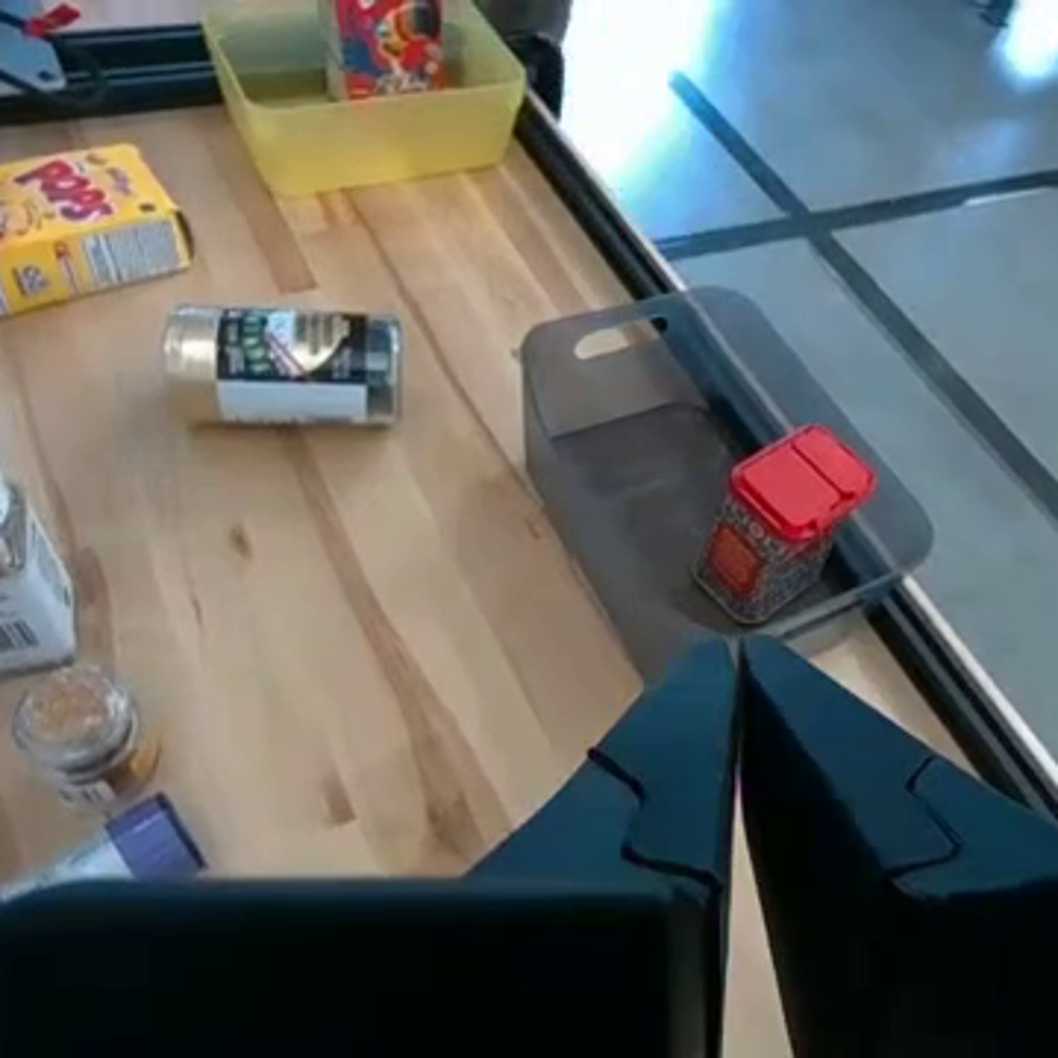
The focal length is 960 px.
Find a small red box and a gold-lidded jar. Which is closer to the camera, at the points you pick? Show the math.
Small red box: at (800, 486), depth: about 44.4 cm
Gold-lidded jar: at (83, 736), depth: about 34.5 cm
Comparison: 34.5 < 44.4
Answer: gold-lidded jar
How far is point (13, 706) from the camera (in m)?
0.399
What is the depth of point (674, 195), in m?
2.176
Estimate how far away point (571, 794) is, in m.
0.069
